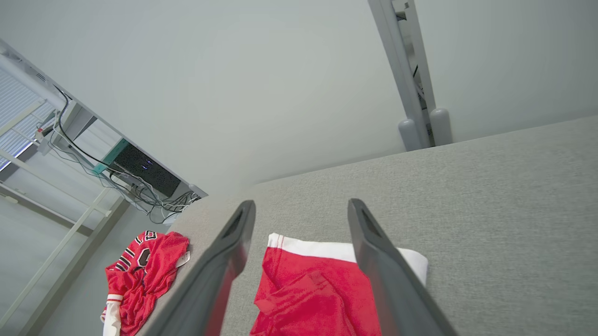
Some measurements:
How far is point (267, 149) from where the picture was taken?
77.5 centimetres
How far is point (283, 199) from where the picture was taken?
44.6 centimetres
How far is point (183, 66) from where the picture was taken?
60.6 centimetres
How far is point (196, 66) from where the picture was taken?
59.5 centimetres
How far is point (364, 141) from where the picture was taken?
64.1 centimetres
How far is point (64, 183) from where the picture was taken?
175.7 centimetres
